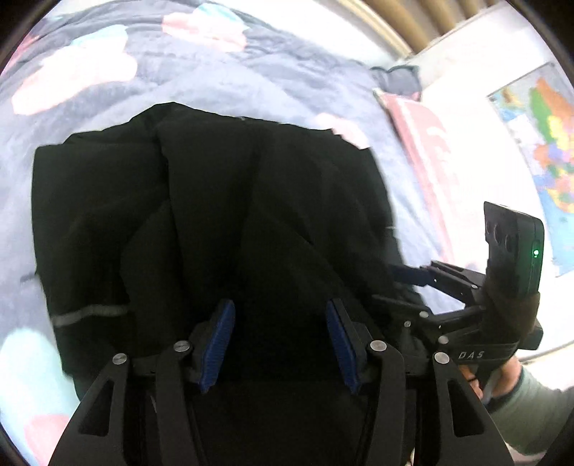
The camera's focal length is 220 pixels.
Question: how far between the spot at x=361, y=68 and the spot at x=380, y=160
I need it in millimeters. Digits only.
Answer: 508

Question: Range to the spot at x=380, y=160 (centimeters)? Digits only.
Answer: 52.9

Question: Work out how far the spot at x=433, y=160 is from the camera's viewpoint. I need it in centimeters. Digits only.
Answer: 62.0

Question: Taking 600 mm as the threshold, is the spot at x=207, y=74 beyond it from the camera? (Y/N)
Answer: N

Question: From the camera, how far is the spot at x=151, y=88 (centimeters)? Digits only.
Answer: 23.9

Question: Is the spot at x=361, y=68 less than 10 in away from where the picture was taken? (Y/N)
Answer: N

